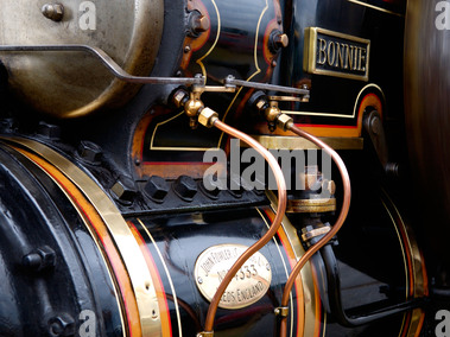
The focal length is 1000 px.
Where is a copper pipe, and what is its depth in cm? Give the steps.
Position in the image: (266, 235)
Edges: (211, 330), (264, 147)
Span in the image = sqrt((264 - 211)**2 + (330 - 147)**2) = 191 px
Physical span ~ 32.3 cm
Depth = focal length * physical span / span in the image = 1000 * 32.3 / 191 = 169.1 cm
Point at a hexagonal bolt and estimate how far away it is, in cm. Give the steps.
Position in the image: (39, 259)
Edges: (23, 264), (55, 255)
Span in the image = sqrt((55 - 23)**2 + (264 - 255)**2) = 33 px
Physical span ~ 5.2 cm
Depth = focal length * physical span / span in the image = 1000 * 5.2 / 33 = 157.6 cm
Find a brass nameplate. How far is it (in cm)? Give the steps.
Position in the image: (240, 283)
Edges: (195, 265), (268, 286)
Span in the image = sqrt((268 - 195)**2 + (286 - 265)**2) = 76 px
Physical span ~ 13.4 cm
Depth = focal length * physical span / span in the image = 1000 * 13.4 / 76 = 176.3 cm
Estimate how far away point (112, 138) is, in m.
1.79
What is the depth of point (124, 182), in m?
1.72
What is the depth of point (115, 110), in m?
1.78
